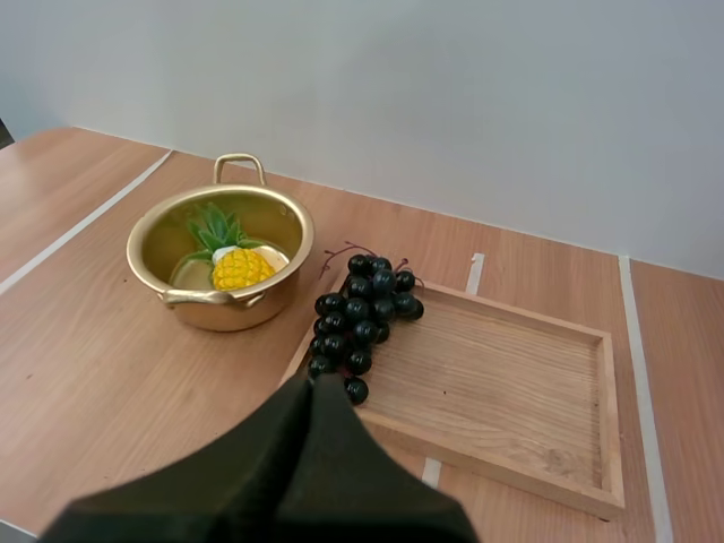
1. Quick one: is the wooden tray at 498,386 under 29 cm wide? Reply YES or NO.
YES
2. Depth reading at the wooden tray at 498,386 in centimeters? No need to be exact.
About 38 cm.
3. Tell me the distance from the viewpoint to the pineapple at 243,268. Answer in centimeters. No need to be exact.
Close to 39 cm.
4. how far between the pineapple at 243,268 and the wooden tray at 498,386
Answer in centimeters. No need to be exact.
25 cm
